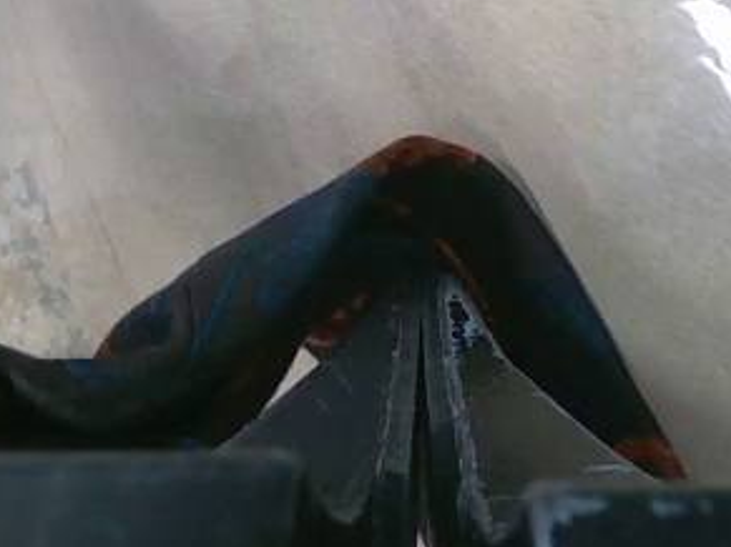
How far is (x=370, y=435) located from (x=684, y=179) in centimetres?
6.3

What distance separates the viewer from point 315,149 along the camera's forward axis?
0.563 feet

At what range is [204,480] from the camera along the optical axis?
0.035 m

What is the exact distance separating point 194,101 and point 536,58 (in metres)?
0.077

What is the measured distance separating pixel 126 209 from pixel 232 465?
0.602 feet

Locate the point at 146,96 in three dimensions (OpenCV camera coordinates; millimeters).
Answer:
(-44, -36, 200)

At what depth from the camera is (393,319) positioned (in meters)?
0.123

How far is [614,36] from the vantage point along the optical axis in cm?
13.0

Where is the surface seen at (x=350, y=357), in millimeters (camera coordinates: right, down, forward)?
(-1, 9, 110)

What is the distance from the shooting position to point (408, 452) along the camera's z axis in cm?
8.5

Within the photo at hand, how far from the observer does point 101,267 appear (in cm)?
22.2

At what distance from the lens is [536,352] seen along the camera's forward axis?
142 millimetres

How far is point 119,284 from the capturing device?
8.61 inches

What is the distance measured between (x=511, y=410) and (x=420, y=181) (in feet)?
0.195

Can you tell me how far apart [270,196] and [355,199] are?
0.048m

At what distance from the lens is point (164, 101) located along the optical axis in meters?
0.196

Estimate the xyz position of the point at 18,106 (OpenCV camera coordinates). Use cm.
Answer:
(-8.1, -3.9, 23.3)

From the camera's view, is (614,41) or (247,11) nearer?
(614,41)
